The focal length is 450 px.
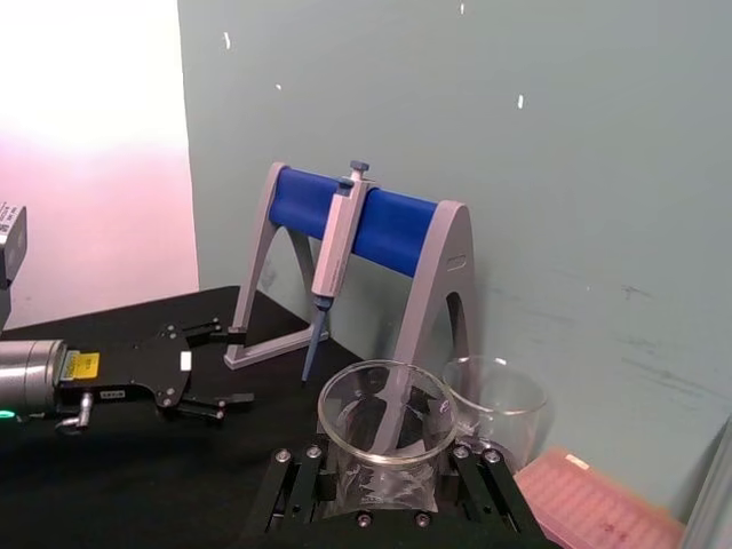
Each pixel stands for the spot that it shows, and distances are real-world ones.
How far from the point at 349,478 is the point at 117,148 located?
3.355ft

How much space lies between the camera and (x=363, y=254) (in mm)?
451

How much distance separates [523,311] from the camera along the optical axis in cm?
44.9

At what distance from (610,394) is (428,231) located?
21.6 centimetres

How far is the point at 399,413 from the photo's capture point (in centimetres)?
16.7

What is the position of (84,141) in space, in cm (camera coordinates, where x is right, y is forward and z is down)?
(-57.1, 91.4, -27.4)

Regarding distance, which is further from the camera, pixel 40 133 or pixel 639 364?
pixel 40 133

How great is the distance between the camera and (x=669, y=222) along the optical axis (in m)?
0.337

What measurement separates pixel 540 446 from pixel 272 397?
312mm

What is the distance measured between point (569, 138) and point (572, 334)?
175 millimetres

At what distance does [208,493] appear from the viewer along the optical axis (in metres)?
0.414

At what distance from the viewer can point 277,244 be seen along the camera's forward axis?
0.805m

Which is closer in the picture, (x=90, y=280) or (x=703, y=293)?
(x=703, y=293)

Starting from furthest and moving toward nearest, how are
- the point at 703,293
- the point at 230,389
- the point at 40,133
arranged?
the point at 40,133
the point at 230,389
the point at 703,293

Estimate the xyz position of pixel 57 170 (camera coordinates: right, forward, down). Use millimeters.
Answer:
(-618, 904, -210)

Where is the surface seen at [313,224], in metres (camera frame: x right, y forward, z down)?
(-0.056, 0.510, -0.057)

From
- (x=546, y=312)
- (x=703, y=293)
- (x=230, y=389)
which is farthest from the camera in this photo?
(x=230, y=389)

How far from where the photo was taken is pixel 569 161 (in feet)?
1.267

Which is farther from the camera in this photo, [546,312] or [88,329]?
[88,329]

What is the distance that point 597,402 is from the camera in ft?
1.328

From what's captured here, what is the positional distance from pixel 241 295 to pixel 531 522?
53.5 centimetres

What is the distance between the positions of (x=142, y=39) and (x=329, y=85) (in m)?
0.553

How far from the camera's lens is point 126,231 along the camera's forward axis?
101.8 centimetres
